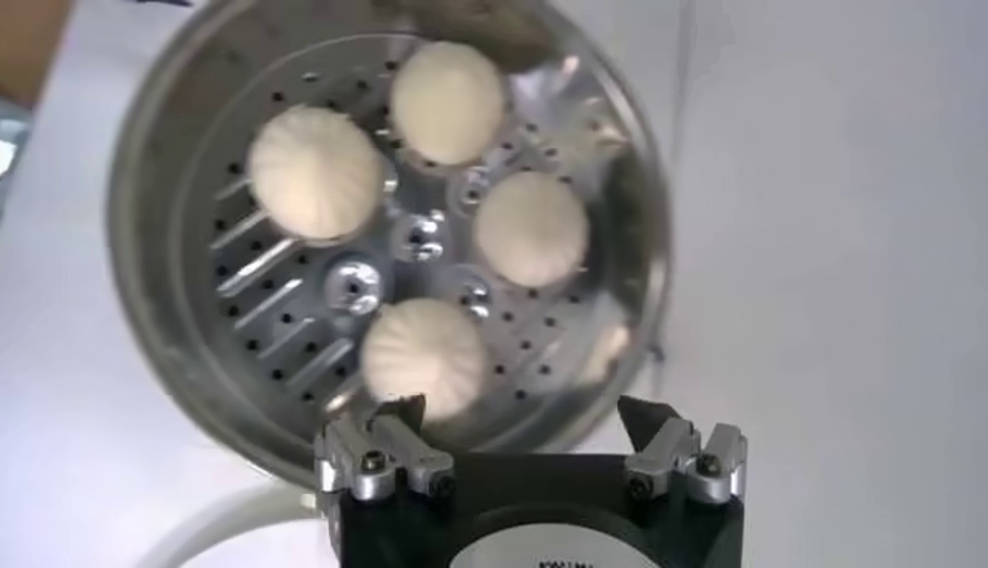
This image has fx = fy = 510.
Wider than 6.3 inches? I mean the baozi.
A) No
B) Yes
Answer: A
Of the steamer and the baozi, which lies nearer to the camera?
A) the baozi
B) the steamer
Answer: B
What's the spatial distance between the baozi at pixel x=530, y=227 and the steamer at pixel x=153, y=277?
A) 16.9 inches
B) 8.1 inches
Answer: B
